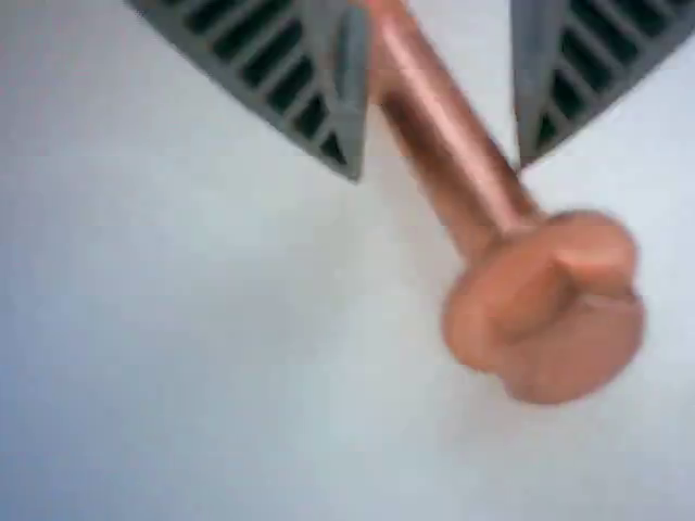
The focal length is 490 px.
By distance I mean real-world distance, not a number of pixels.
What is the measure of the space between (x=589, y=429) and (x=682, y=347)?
38mm

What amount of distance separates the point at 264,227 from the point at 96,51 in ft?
0.189

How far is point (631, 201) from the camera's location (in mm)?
113

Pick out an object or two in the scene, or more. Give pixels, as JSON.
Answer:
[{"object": "copper bolt", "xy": [521, 294]}]

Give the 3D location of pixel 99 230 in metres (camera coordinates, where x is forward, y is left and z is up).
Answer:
(0.145, 0.069, 0.007)

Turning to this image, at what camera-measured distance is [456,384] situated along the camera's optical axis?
0.152m

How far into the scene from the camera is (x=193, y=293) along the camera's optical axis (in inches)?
5.96

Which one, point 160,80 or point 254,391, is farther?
point 254,391

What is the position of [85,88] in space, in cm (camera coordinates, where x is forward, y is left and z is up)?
(12.2, 6.2, 4.1)

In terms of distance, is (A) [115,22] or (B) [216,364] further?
(B) [216,364]

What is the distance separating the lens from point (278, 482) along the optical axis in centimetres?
19.5

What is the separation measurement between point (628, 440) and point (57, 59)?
0.191 m

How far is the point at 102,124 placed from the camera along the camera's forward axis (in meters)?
0.127

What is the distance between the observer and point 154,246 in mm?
145

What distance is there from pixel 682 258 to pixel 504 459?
87mm

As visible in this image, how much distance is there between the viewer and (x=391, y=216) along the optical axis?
0.126 metres

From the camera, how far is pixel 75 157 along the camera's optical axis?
0.438 ft
